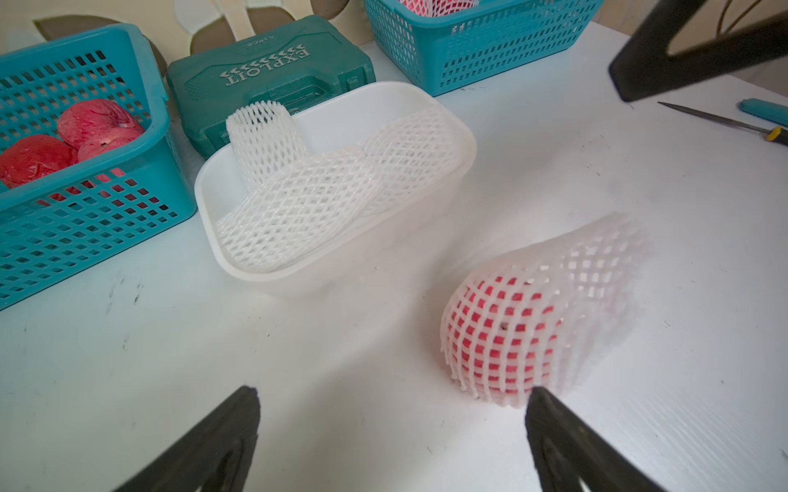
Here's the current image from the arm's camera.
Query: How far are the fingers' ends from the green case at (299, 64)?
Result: 15.8 inches
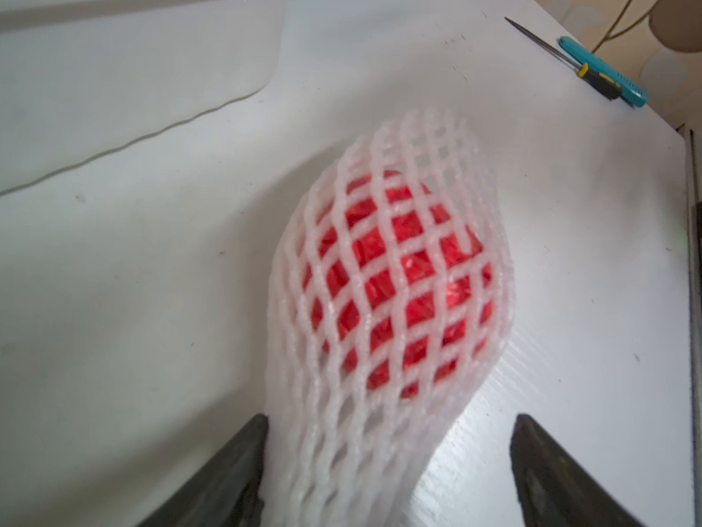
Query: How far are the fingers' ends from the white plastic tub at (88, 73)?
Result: 5.7 inches
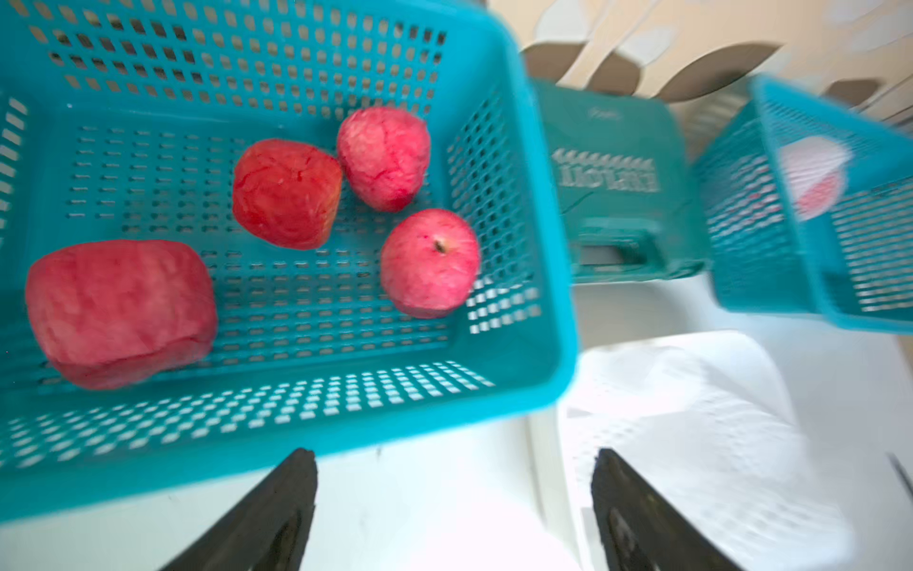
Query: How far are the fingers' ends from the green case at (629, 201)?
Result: 11.8 inches
